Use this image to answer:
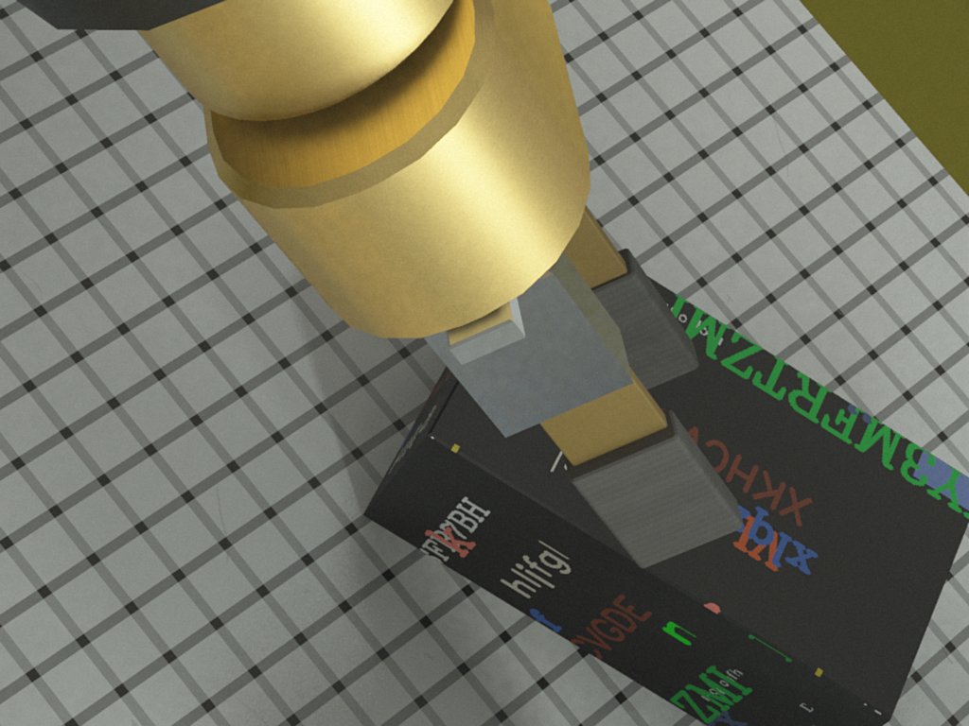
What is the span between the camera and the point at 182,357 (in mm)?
831

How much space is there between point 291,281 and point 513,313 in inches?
15.66

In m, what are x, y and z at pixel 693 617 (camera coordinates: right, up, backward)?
(0.062, -0.076, -0.793)

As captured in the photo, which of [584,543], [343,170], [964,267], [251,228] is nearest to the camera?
[343,170]

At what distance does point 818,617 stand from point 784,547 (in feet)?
0.077

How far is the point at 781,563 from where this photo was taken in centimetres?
80.0

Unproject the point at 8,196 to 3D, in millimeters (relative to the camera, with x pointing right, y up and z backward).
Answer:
(-149, 52, -834)

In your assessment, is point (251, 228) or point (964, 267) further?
point (964, 267)

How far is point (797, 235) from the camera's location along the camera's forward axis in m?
0.939

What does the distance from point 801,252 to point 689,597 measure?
0.630ft

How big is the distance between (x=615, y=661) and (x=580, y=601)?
0.098ft

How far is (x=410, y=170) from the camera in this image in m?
0.434

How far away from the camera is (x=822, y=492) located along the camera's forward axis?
2.681ft

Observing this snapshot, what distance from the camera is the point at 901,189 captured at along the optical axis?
0.965 metres

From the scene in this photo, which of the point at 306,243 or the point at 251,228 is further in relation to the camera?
the point at 251,228

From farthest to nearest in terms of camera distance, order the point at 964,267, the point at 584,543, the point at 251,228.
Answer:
the point at 964,267 → the point at 251,228 → the point at 584,543

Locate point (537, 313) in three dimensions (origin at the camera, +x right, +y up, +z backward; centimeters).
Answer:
(1.0, 0.9, -48.2)

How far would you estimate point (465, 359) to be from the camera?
0.469m

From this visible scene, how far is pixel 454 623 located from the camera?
82.4cm

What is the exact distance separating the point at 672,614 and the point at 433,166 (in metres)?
0.382

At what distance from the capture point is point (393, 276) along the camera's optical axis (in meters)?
0.453

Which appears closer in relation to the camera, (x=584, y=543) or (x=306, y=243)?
(x=306, y=243)

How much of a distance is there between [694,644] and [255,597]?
133 millimetres
